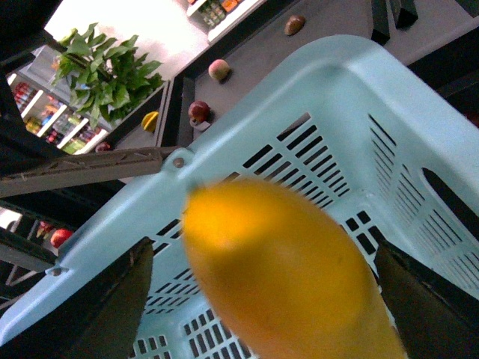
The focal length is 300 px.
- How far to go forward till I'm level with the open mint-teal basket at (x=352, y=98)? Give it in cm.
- 9.7 centimeters forward.
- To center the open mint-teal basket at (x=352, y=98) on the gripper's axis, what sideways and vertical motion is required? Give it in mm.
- To line the gripper up with the open mint-teal basket at (x=352, y=98) in its own frame, it should move 56 millimeters right and 27 millimeters up.
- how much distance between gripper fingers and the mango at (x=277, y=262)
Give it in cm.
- The fingertips are 0.9 centimeters from the mango at (x=277, y=262).
